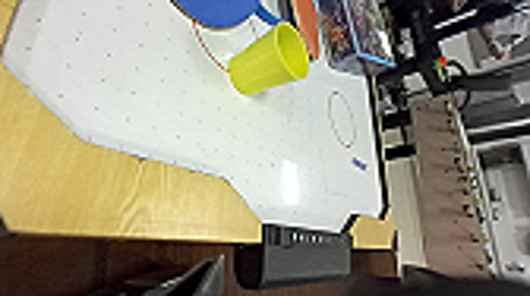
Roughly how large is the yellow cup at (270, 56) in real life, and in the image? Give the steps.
Actual span ≈ 10.1 cm
Edges: (232, 70), (303, 46)
Span in the image = √((303 − 232)² + (70 − 46)²) = 75 px
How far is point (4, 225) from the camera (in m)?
0.168
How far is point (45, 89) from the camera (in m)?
0.211
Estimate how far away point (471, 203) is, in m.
1.705
